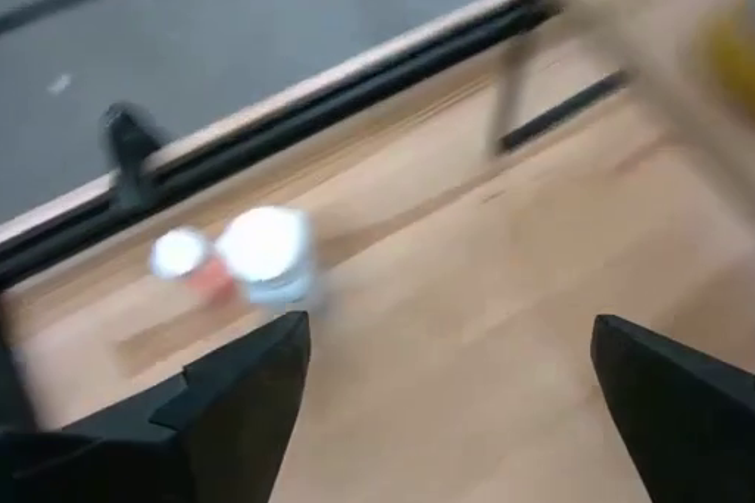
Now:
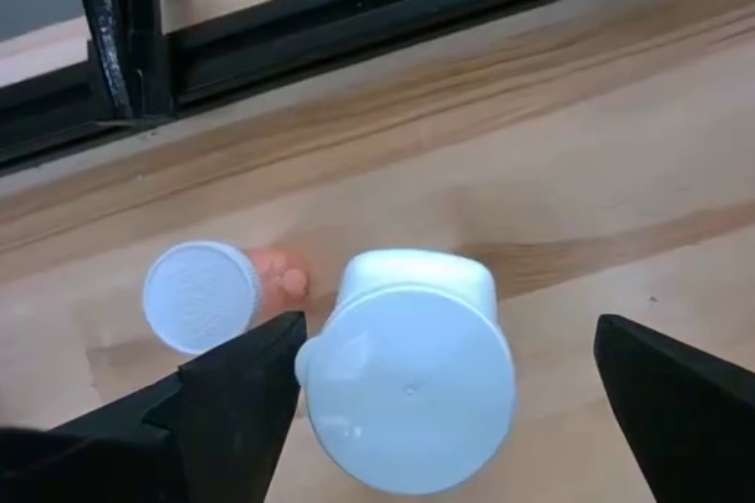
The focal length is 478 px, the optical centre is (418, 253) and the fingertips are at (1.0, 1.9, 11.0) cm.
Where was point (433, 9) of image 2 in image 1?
[285, 131]
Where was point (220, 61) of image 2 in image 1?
[182, 174]
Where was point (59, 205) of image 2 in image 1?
[92, 270]
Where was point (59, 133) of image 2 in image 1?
[93, 227]
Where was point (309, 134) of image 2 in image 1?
[229, 204]
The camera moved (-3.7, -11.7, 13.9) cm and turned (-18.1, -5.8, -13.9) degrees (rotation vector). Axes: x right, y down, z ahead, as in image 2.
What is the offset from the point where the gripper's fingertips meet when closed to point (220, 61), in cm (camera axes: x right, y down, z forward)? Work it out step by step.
Match in image 1: (182, 174)
Lens distortion: small
Without the rotation = (182, 174) rotated by (18.1, 5.8, 13.9) degrees = (260, -43)
Disparity in y = -43 - 61 = -104 px
Pixels from centre = -43 - 253 = -296 px
Depth = (focal length * move down - pixels from centre * move ahead) / disparity = (478 * (-11.7) - (-296) * 13.9) / (-104) = (-5592.6 - (-4114.4)) / (-104) = -1478.2 / (-104) = 14.2 cm
Right of the camera = (x - centre x) * depth / focal length = (220 - 418) * 14.2 / 478 = -5.9 cm
Down from the camera = (y - centre y) * depth / focal length = (61 - 253) * 14.2 / 478 = -5.7 cm
Offset = (right, down, depth) - fingertips = (-5.9, -5.7, 14.2) - (1.0, 1.9, 11.0) = (-6.9, -7.6, 3.2) cm
Between the fingers? no
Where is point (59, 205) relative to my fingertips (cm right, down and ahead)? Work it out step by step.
Match in image 1: (92, 270)
Lens distortion: small
Without the rotation = (92, 270) rotated by (18.1, 5.8, 13.9) degrees = (164, 45)
Disparity in y = 45 - 205 = -160 px
Pixels from centre = 45 - 253 = -208 px
Depth = (focal length * move down - pixels from centre * move ahead) / disparity = (478 * (-11.7) - (-208) * 13.9) / (-160) = (-5592.6 - (-2891.2)) / (-160) = -2701.4 / (-160) = 16.9 cm
Right of the camera ~ -12.9 cm
Down from the camera ~ -1.7 cm
Offset = (right, down, depth) - fingertips = (-12.9, -1.7, 16.9) - (1.0, 1.9, 11.0) = (-13.9, -3.6, 5.9) cm
Between the fingers? no
